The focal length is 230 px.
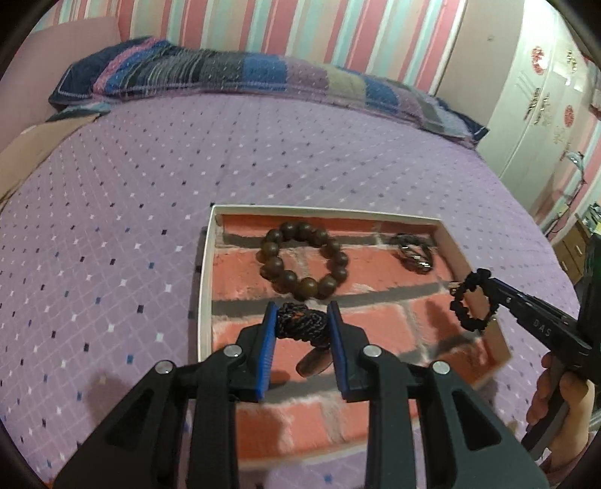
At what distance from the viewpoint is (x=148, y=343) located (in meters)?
0.15

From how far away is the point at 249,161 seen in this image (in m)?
0.36

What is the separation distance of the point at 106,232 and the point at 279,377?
0.26m

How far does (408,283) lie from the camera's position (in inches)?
10.19

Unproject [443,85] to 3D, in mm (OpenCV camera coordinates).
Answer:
(1037, -1162, 1129)

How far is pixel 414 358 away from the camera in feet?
0.64

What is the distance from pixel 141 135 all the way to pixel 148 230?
32.3 cm

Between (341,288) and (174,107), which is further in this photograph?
(174,107)

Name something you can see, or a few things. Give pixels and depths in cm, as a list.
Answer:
- tray (205, 286): 18.1 cm

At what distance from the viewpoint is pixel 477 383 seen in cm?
17.6

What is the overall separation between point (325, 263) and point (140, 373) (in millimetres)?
215

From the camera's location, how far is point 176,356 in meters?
0.16

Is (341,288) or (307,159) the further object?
(307,159)

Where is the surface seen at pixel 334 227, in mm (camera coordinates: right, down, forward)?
(42, -23, 285)

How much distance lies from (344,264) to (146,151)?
406 millimetres

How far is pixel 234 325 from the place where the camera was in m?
0.19

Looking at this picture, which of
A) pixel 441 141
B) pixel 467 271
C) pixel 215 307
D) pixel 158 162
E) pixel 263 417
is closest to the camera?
pixel 263 417

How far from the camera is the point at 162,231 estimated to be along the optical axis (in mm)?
237
